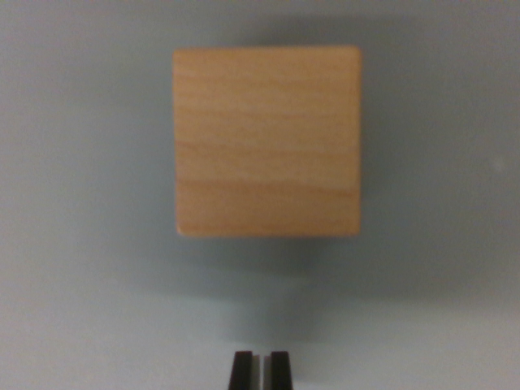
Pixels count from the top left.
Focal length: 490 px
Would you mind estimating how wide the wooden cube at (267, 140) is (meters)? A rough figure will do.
0.04 meters

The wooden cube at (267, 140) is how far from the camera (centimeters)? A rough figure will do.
12 centimeters

